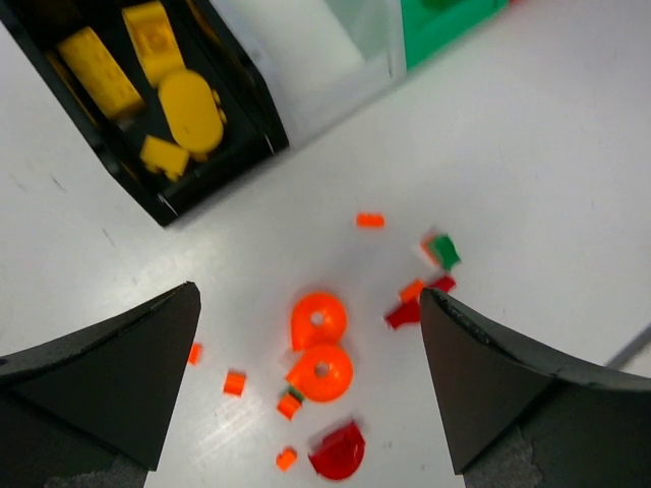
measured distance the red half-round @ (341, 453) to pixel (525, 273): 9.4in
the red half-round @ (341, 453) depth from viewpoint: 13.1in
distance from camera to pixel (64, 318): 12.5in
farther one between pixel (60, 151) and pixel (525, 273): pixel (525, 273)
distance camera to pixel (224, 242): 13.4in
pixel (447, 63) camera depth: 15.0in
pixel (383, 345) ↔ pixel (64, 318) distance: 10.6in
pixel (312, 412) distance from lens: 13.7in
